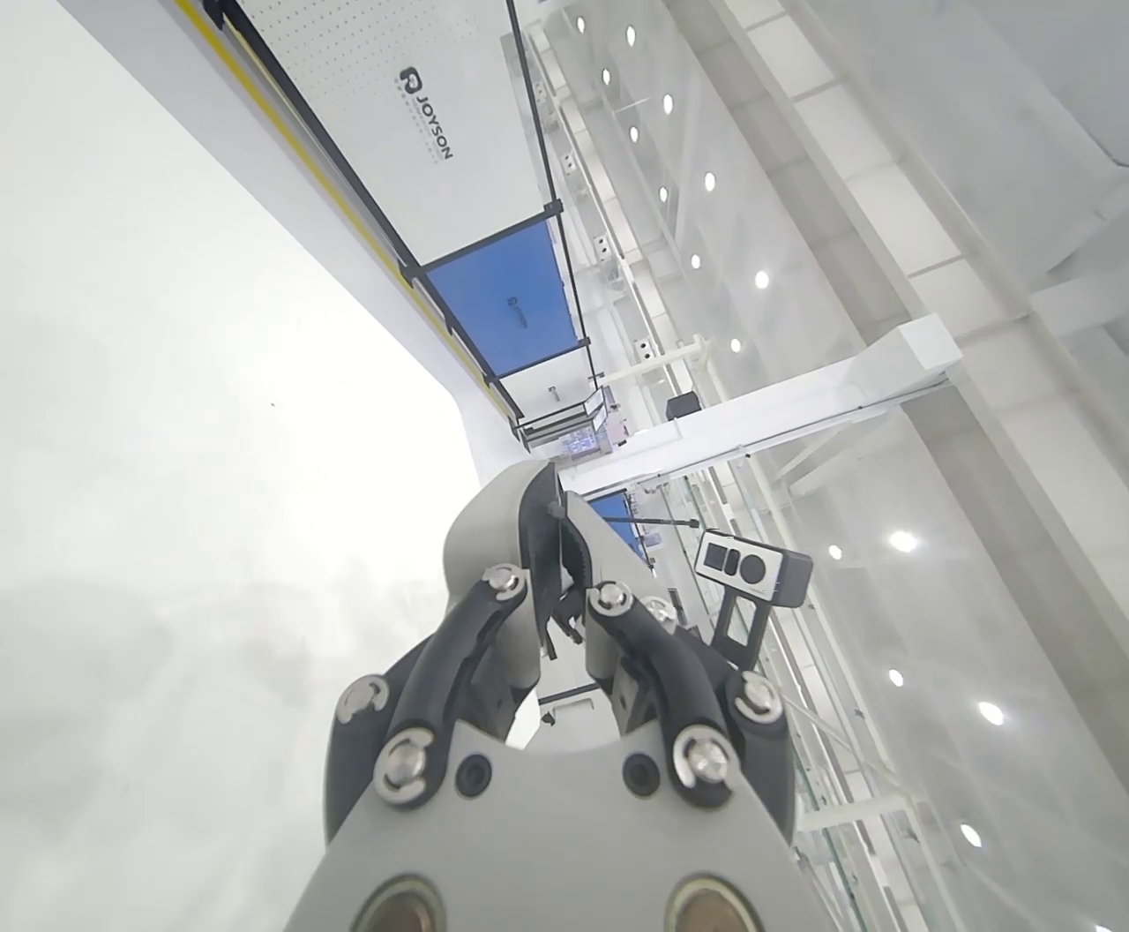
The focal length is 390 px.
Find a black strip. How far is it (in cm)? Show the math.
Pixel: (554, 208)
Edge pixels: (405, 276), (562, 205)
Span in the image = sqrt((562 - 405)^2 + (276 - 205)^2) = 172 px
Physical span ≈ 79.9 cm
Depth = focal length * physical span / span in the image = 390 * 79.9 / 172 = 181.2 cm
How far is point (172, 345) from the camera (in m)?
0.22
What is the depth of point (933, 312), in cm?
289.0
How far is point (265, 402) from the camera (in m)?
0.28
